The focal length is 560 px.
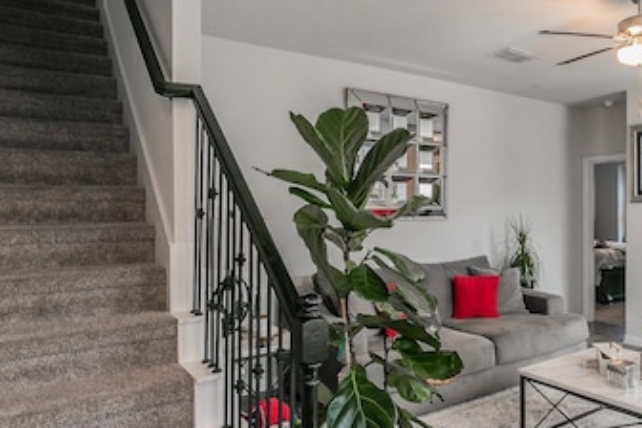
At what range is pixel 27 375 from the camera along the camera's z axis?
234cm

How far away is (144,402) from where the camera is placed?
2230 mm

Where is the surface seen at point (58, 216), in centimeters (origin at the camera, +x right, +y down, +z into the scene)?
(-125, 1, 307)

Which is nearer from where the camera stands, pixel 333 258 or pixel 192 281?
pixel 192 281

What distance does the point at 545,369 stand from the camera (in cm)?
320

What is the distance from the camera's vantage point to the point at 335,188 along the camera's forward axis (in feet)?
6.15

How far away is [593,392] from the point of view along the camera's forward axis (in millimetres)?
2774

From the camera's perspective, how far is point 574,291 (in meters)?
6.47

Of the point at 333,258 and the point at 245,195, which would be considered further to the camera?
the point at 333,258

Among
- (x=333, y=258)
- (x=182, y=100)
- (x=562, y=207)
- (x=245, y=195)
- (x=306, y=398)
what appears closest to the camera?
(x=306, y=398)

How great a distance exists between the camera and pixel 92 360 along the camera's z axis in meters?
2.43

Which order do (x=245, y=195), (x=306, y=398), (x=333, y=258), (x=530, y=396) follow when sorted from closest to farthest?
(x=306, y=398)
(x=245, y=195)
(x=530, y=396)
(x=333, y=258)

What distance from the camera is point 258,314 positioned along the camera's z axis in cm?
193

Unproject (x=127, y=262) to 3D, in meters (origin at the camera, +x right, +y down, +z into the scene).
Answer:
(-0.90, 0.23, 2.94)

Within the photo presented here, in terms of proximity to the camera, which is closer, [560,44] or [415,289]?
[415,289]

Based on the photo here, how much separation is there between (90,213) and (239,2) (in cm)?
161

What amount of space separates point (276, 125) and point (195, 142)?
2066 millimetres

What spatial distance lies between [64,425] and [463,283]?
10.9 feet

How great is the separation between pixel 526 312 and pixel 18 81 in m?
4.19

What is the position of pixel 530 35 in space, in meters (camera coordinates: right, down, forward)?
(1.56, -1.33, 3.92)

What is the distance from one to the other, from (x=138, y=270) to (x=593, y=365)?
2587mm

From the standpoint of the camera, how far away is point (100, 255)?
9.60 ft

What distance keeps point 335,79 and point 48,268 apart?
2889mm
